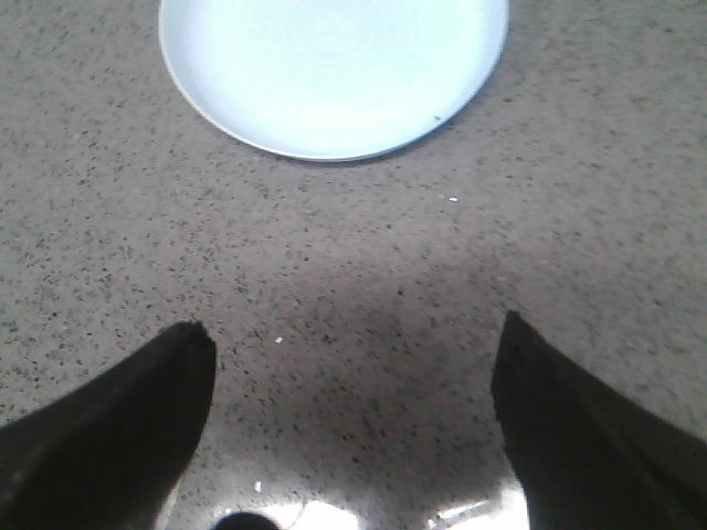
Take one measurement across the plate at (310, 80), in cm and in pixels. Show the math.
Physical size: about 15.9 cm
Opposite edges: (173, 80), (485, 80)
Size in pixels = 485 - 173 = 312 px
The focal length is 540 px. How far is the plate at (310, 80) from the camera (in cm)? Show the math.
Distance = focal length * physical size / size in pixels = 540 * 15.9 / 312 = 27.5 cm
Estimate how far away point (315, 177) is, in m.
0.28
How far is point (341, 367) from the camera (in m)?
0.24
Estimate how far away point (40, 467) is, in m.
0.07
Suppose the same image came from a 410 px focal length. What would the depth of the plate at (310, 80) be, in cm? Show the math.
Distance = focal length * physical size / size in pixels = 410 * 15.9 / 312 = 20.9 cm
